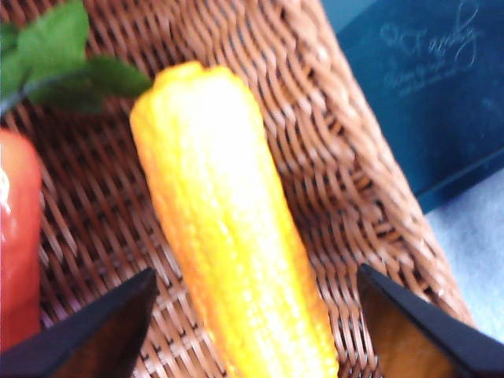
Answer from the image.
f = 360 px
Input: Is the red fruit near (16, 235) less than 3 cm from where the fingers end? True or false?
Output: False
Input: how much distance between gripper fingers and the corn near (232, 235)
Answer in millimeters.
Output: Approximately 19 mm
